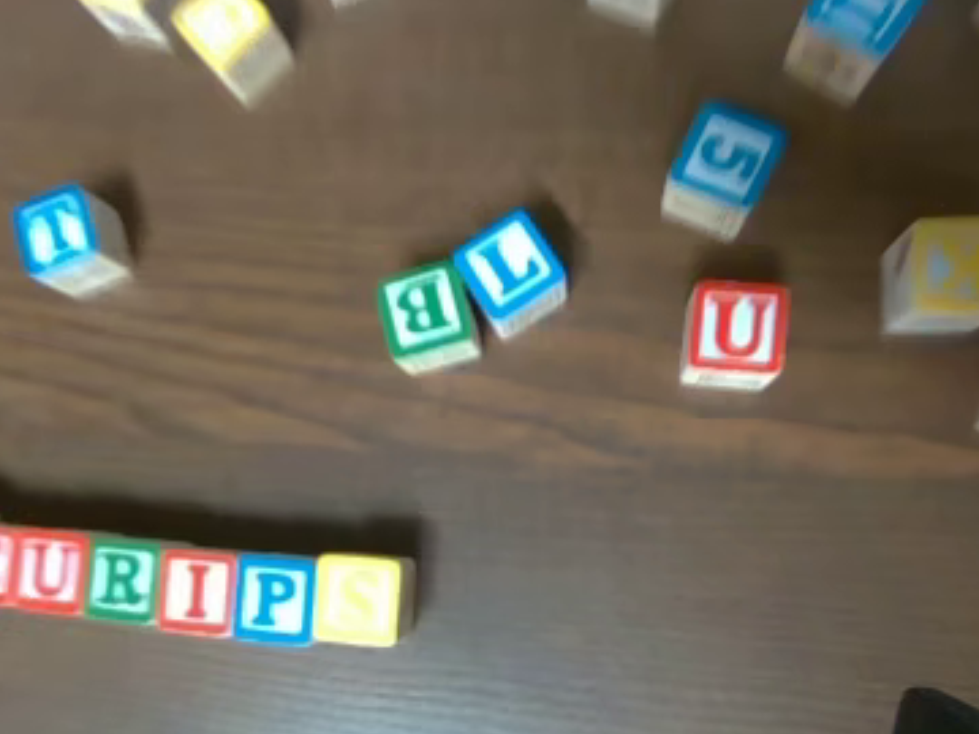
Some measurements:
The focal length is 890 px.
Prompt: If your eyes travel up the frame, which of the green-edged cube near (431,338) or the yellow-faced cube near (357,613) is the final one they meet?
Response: the green-edged cube

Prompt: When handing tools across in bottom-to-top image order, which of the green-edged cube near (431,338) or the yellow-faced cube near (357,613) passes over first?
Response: the yellow-faced cube

